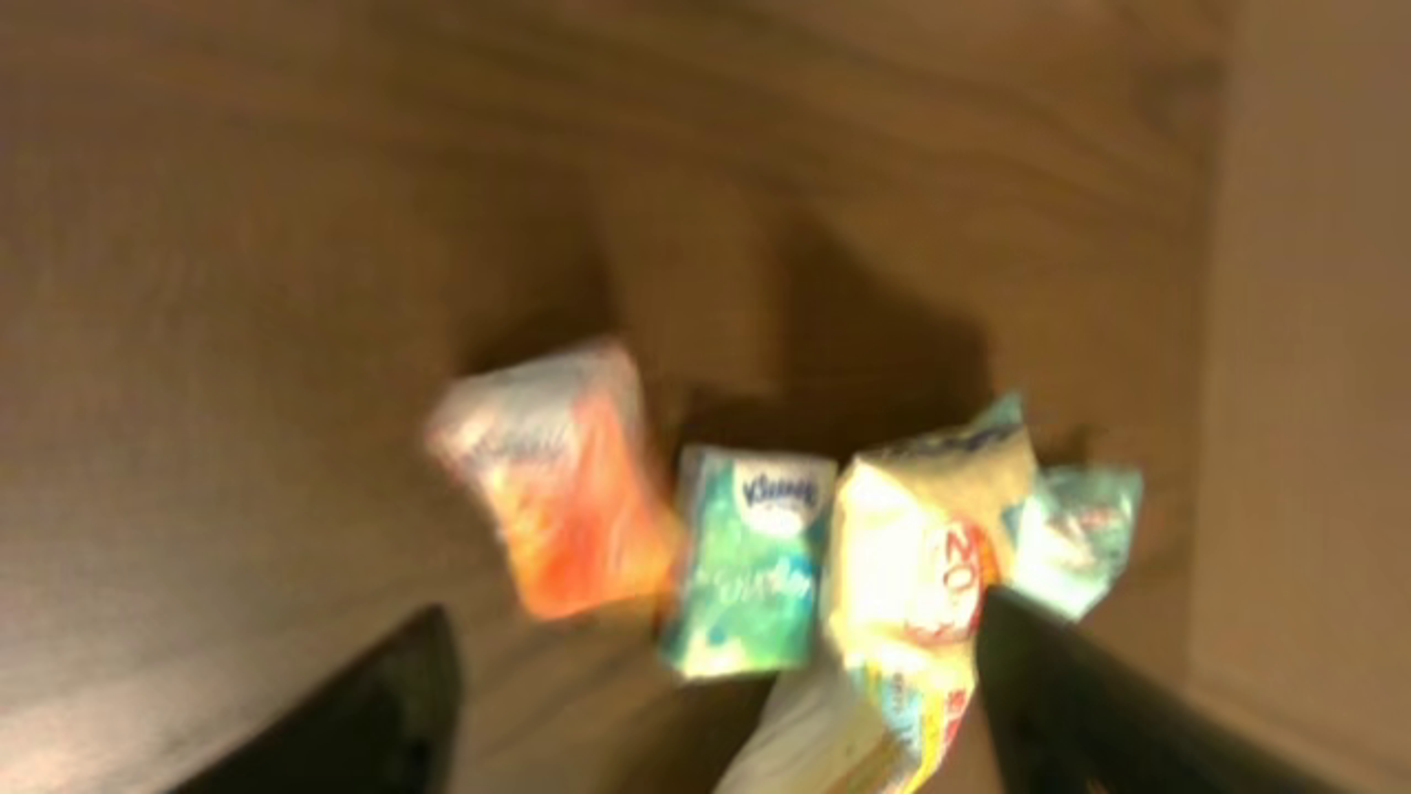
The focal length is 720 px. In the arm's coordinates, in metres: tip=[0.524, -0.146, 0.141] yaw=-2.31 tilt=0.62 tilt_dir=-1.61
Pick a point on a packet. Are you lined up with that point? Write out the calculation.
Packet: pixel (536, 433)
Going straight down, the gripper lands at: (504, 506)
Error right in the picture ≈ 0.007 m
Error up in the picture ≈ 0.020 m
Picture right, in the arm's axes = (cos(yaw), sin(yaw)) = (cos(-2.31), sin(-2.31)) = (-0.674, -0.739)
Picture up, in the arm's axes = (-sin(yaw), cos(yaw)) = (0.739, -0.674)
Move = error right × picture right + error up × picture up = 0.007 × (-0.674, -0.739) + 0.020 × (0.739, -0.674) = (0.010, -0.019) m
Goal = tip + move = (0.524, -0.146) + (0.010, -0.019) = (0.534, -0.165) m
Length of the move = √(0.010² + (-0.019)²) = 0.021 m
Lined up (within 0.02 m)? 0.021 ≥ 0.02, so no
